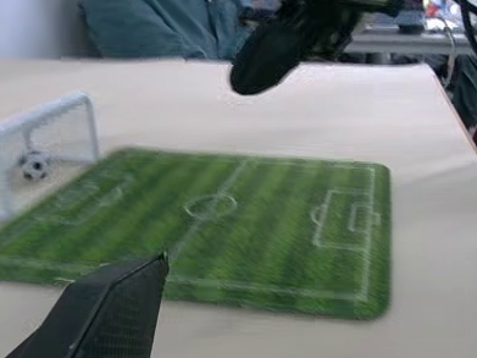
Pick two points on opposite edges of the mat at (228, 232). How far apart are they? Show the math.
Real size ≈ 23.1 cm
Endpoints: (11, 219), (390, 242)
Size in pixels = sqrt((390 - 11)^2 + (242 - 219)^2) = 380 px
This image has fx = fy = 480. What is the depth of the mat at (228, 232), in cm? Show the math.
Depth = focal length * real size / size in pixels = 480 * 23.1 / 380 = 29.2 cm
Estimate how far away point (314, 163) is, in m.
0.381
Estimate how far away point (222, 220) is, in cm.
29.5
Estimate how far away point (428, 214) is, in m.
0.305
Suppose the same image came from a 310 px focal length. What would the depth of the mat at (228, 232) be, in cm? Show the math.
Depth = focal length * real size / size in pixels = 310 * 23.1 / 380 = 18.8 cm
